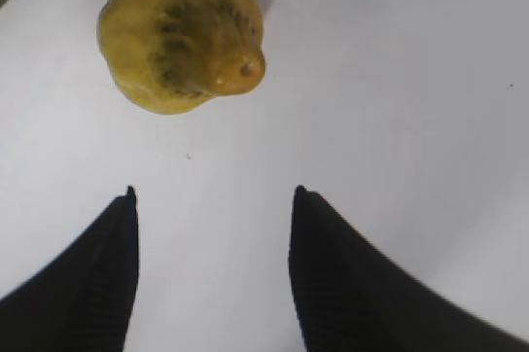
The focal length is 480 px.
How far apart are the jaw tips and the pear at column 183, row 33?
Approximately 9.4 centimeters.
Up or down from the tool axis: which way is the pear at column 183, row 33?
Up.
